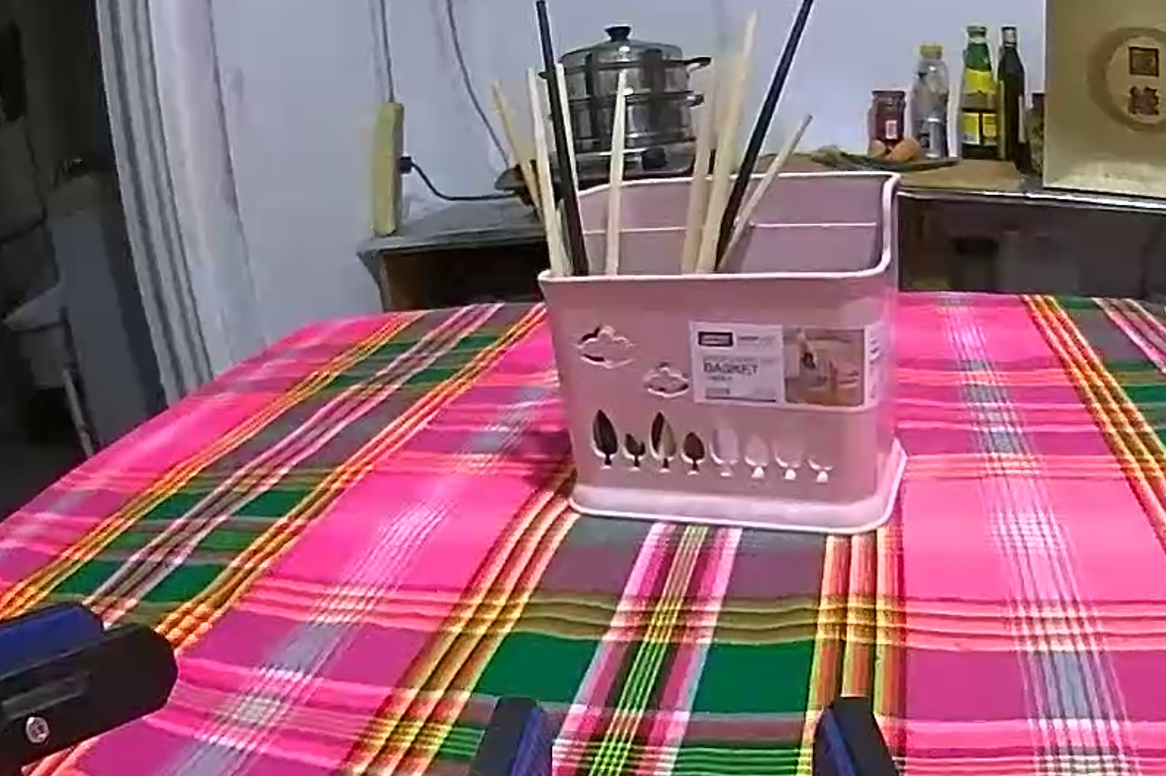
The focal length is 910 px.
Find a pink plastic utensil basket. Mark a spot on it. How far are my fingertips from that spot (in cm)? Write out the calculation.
Where the fingertips would meet: at (682, 747), depth ≈ 12.9 cm
Pink plastic utensil basket: at (741, 393), depth ≈ 36.7 cm
Ahead = object depth - fingertip depth = 36.7 - 12.9 = 23.8 cm
Right of the fingertips ≈ 2.6 cm
Down from the fingertips ≈ -8.0 cm
Total distance = sqrt(ahead^2 + right^2 + down^2) = sqrt(23.8^2 + 2.6^2 + (-8.0)^2) = 25.2 cm
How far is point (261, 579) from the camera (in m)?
0.382
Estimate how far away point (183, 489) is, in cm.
49.1
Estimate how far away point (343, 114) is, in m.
1.364
